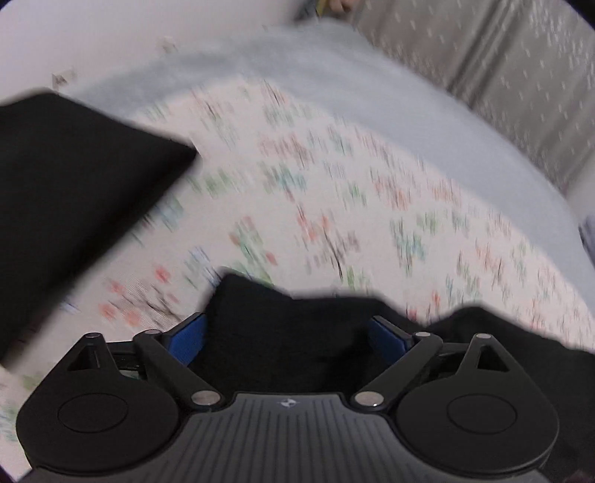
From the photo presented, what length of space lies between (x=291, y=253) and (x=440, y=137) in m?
0.419

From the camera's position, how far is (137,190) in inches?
6.23

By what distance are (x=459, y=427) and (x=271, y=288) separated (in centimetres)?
13.0

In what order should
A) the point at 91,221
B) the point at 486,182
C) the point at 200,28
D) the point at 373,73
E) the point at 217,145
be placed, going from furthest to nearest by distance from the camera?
the point at 200,28 → the point at 373,73 → the point at 486,182 → the point at 217,145 → the point at 91,221

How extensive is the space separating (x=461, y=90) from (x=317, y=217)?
1.989 metres

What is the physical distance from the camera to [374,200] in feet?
0.813

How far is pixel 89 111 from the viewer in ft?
0.623

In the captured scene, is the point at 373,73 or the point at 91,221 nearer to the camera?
the point at 91,221

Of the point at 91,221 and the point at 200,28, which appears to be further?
the point at 200,28

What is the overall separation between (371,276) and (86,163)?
0.740 feet

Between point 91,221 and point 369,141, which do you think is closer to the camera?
point 91,221

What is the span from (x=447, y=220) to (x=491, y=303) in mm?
102

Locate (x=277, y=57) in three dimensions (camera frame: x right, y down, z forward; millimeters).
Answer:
(-27, -394, 452)

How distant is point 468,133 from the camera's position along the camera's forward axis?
0.517 m

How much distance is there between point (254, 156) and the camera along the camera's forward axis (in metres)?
0.240

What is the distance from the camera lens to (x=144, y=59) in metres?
0.328

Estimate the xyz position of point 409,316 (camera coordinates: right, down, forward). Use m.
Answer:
(0.088, 0.047, 0.187)

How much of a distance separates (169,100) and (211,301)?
25.8 centimetres

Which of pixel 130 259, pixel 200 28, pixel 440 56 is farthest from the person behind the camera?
pixel 440 56

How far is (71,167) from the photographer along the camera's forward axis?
0.140m

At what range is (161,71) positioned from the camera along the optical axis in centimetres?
31.0

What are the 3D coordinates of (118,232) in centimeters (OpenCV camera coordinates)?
(-11.5, -1.3, 15.8)

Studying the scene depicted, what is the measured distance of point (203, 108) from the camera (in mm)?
271
